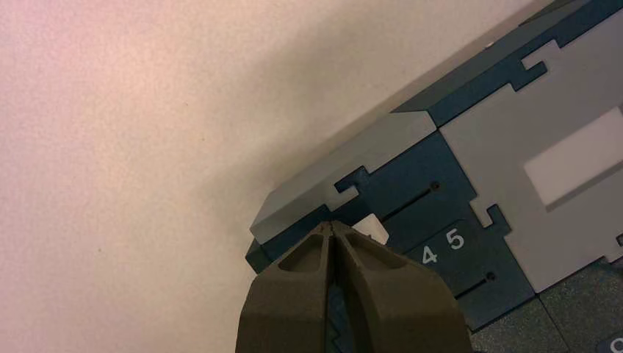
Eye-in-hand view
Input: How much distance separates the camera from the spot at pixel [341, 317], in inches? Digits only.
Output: 6.2
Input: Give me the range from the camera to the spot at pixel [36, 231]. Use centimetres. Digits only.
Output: 24.2
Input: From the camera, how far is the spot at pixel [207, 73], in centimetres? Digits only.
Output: 22.1
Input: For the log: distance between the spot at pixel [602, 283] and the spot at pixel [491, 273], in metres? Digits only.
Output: 0.056
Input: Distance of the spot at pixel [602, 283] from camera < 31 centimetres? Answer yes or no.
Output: yes
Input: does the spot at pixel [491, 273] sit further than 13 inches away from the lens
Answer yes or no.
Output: no
